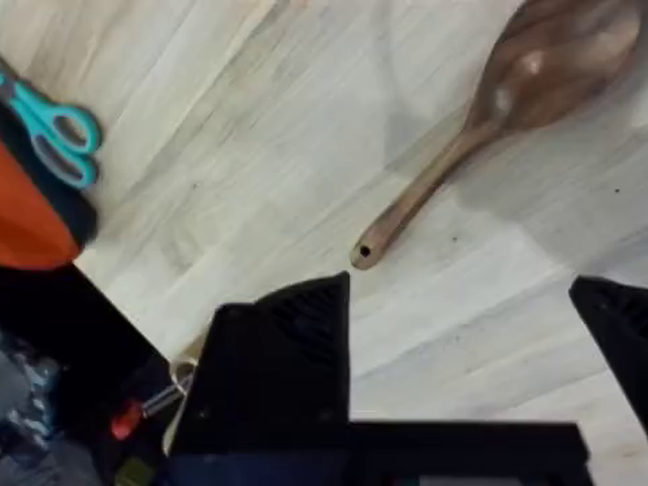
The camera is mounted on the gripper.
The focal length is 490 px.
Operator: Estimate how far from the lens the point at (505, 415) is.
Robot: approx. 427 mm
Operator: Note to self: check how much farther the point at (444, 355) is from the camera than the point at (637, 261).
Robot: approx. 100 mm
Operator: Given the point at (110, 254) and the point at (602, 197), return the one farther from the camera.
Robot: the point at (110, 254)
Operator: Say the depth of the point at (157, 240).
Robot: approx. 507 mm
